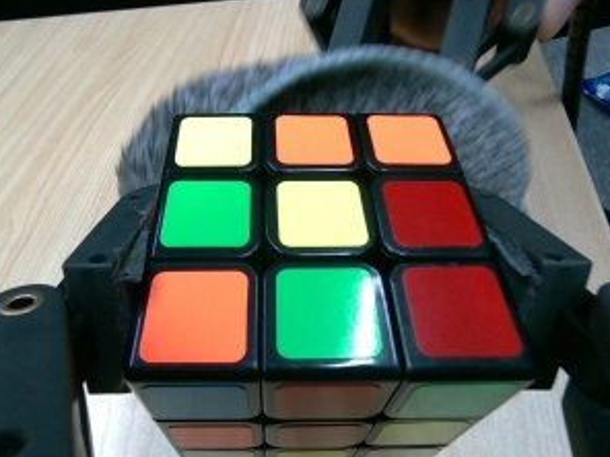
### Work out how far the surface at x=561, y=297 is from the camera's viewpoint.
7.6 centimeters.

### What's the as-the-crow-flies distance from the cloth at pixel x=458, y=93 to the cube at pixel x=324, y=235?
Somewhere around 7.0 centimeters.

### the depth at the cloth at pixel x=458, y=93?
Roughly 12.3 centimeters.

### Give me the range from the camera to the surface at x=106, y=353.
Its depth is about 7.4 centimeters.

